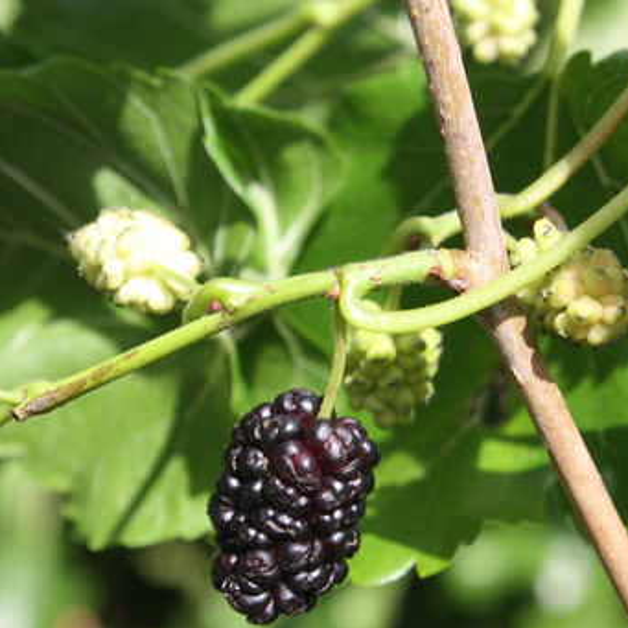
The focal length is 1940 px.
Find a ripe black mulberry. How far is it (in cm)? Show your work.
Location: (288, 505)
Opposite edges: (258, 623), (317, 396)
Span in the image = sqrt((317 - 258)**2 + (623 - 396)**2) = 235 px
Actual span ~ 2.3 cm
Depth = focal length * actual span / span in the image = 1940 * 2.3 / 235 = 19.0 cm
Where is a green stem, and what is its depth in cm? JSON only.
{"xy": [544, 260], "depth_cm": 18.4}
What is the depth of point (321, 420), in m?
0.186
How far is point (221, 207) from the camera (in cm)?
23.8
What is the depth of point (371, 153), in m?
0.243
